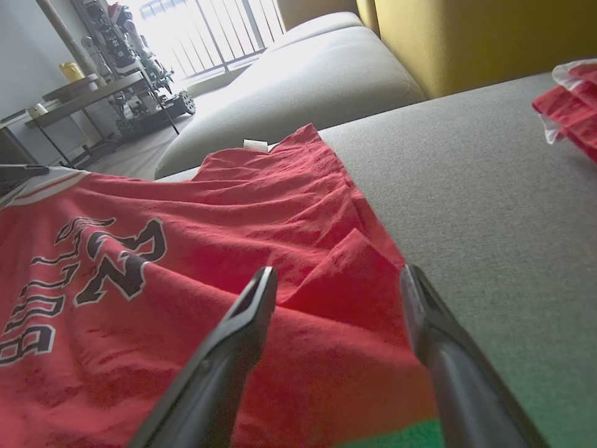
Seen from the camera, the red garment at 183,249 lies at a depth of 221mm.
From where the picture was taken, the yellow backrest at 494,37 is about 411mm away.
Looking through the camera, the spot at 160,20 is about 3691mm away.
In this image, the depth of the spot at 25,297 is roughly 248mm.
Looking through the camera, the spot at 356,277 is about 137mm away.
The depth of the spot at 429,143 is 245mm.
